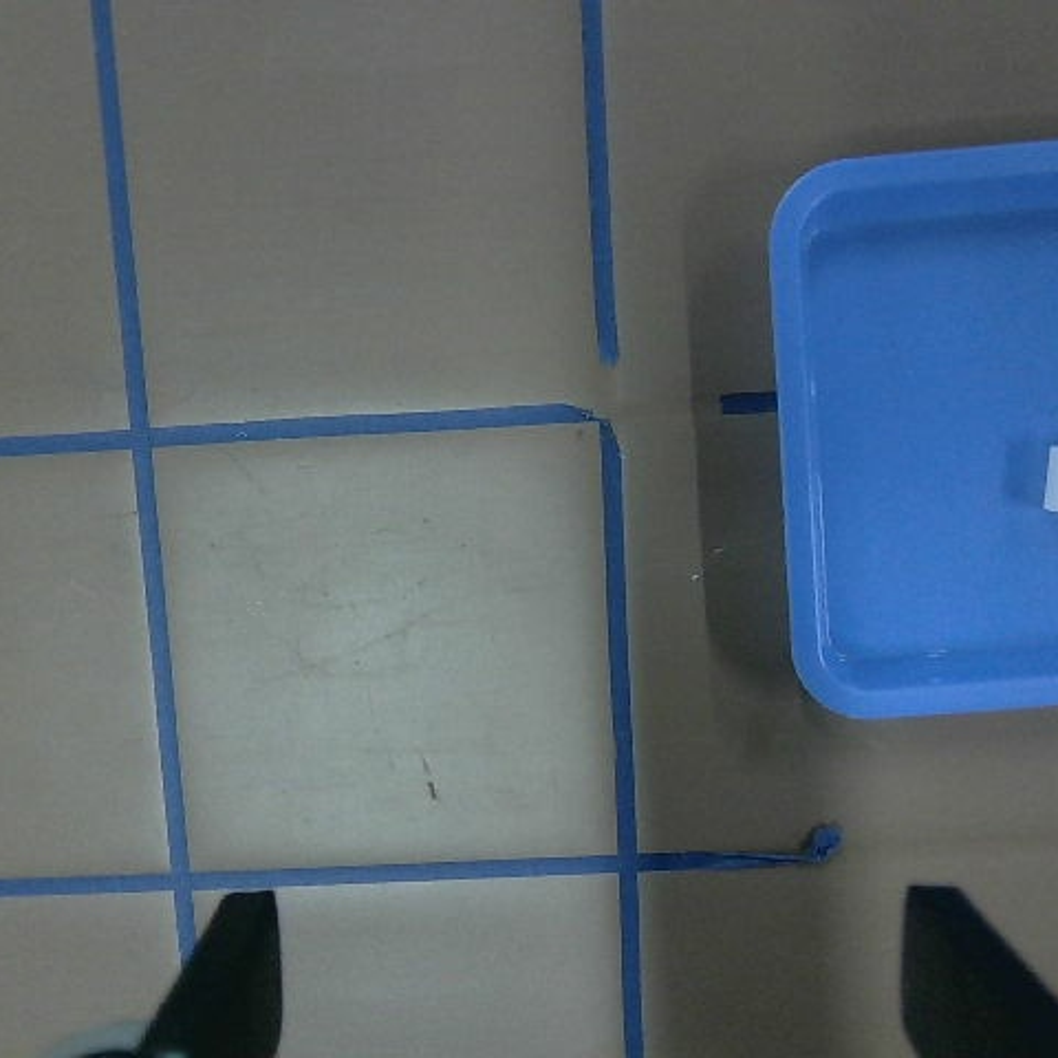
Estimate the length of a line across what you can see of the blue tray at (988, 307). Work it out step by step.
Real size ≈ 26.6 cm
Edges: (991, 148), (1020, 707)
Apparent size = sqrt((1020 - 991)^2 + (707 - 148)^2) = 560 px
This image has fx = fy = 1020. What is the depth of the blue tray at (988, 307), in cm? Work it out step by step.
Distance from the camera = focal length * real size / apparent size = 1020 * 26.6 / 560 = 48.5 cm
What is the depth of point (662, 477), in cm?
52.0
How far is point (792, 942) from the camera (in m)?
0.55
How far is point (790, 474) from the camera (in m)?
0.49
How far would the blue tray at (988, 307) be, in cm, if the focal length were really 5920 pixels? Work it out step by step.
Distance from the camera = focal length * real size / apparent size = 5920 * 26.6 / 560 = 281.2 cm
